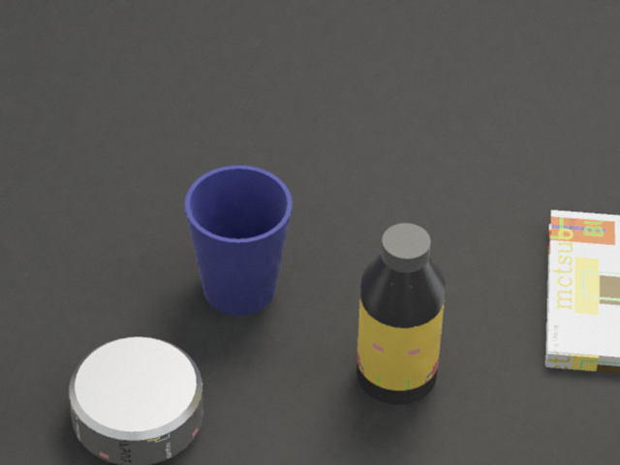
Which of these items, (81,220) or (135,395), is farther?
(81,220)

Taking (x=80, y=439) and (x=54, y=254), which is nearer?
(x=80, y=439)

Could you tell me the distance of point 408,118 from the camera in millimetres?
1596

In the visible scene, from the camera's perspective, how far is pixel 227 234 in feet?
4.834

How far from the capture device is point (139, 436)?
134.8 cm

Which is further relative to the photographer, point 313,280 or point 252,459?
point 313,280

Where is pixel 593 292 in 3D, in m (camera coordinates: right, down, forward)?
(0.192, 0.040, 1.461)

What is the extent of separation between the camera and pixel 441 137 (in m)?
1.583

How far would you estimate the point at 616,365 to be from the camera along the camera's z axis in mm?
1427

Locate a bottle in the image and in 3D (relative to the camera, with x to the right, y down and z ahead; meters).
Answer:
[400, 319], at (0.057, 0.054, 1.348)

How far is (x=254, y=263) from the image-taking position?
1.415 meters

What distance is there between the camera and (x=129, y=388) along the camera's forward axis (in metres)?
1.371

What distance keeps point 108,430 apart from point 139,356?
0.062m

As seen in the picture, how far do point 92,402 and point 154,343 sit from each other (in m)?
0.062

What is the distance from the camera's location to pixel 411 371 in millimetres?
1387

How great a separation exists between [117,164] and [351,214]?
175 millimetres

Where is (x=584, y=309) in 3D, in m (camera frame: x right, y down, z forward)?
(0.185, 0.052, 1.450)

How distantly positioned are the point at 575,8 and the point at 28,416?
0.566 m
